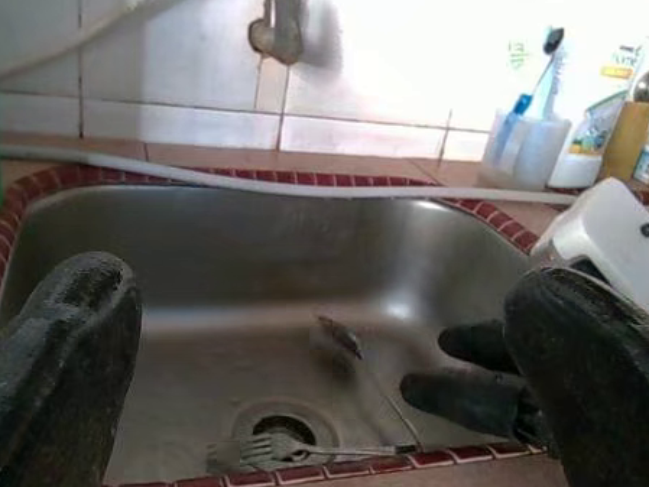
| the spot at column 311, row 74 camera range | 22.2 in |
| distance camera to the spot at column 399, row 450 | 18.2 in |
| range to the spot at column 233, row 38 | 20.6 in |
| the spot at column 427, row 223 to the spot at column 233, row 38 dist | 9.8 in |
| camera-to-spot at column 418, row 114 distance | 24.6 in |
